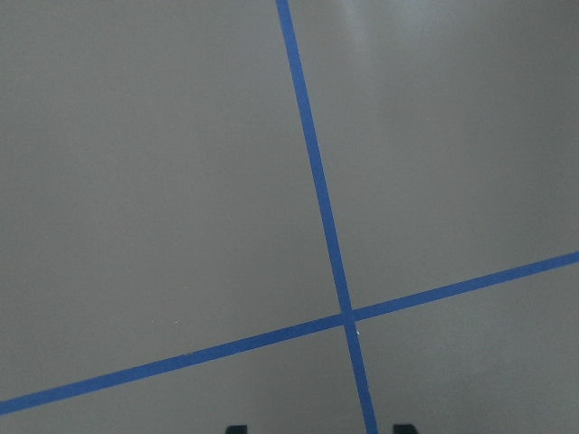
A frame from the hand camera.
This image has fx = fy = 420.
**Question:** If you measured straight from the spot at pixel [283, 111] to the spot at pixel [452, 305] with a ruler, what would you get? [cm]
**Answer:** About 22.7 cm.

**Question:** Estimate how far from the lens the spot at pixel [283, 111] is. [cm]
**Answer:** About 35.4 cm.

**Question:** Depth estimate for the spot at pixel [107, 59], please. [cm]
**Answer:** About 33.1 cm.

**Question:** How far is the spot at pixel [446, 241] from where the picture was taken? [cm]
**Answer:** About 37.7 cm.

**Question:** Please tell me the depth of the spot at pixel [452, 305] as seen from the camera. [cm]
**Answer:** About 37.7 cm.

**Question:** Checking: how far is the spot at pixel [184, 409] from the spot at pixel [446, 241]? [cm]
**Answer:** About 26.4 cm.

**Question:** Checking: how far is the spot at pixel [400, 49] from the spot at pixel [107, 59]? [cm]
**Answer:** About 24.7 cm.

